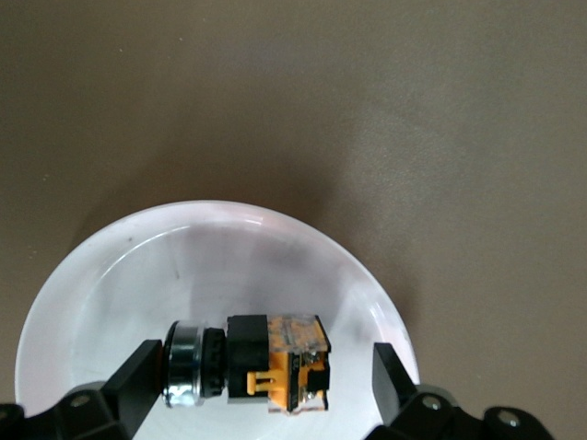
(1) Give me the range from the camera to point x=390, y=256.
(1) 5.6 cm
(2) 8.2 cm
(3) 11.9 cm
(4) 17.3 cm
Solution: (4)
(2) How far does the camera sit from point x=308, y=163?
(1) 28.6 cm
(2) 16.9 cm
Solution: (2)
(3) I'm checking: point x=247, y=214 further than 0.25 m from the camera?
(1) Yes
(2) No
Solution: (2)
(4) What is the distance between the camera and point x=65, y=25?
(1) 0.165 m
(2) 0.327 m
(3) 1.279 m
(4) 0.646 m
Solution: (1)
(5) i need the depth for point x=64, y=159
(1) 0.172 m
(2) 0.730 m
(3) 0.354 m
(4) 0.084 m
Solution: (1)
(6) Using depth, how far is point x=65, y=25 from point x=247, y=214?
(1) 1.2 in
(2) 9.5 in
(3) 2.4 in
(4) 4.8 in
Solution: (4)
